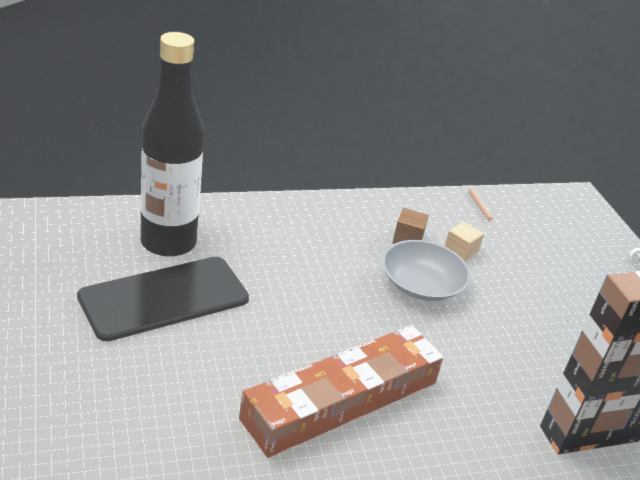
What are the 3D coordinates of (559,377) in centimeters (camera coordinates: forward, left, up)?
(83.4, -23.4, -13.4)

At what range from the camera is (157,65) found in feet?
9.401

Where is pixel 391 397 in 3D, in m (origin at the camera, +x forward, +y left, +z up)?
(0.769, -0.064, -0.141)

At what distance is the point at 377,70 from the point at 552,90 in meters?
0.656

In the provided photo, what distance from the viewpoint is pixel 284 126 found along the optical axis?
2.660 metres

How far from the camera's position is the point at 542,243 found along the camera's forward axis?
1.014m

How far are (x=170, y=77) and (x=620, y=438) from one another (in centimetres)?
52.4

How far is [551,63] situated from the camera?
3.346m

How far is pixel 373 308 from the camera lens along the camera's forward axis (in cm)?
87.7

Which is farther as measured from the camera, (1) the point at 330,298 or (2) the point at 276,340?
(1) the point at 330,298

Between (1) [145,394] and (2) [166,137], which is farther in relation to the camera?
(2) [166,137]

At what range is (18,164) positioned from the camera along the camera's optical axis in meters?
2.297

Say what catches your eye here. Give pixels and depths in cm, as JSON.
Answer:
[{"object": "block", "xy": [410, 226], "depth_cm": 95.2}, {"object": "bottle", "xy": [172, 155], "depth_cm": 82.3}]

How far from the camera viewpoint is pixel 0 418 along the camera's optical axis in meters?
0.702

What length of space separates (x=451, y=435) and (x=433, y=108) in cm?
224.7

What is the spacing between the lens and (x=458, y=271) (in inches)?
36.29

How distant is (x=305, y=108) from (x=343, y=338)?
2.007 meters

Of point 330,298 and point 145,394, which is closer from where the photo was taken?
point 145,394
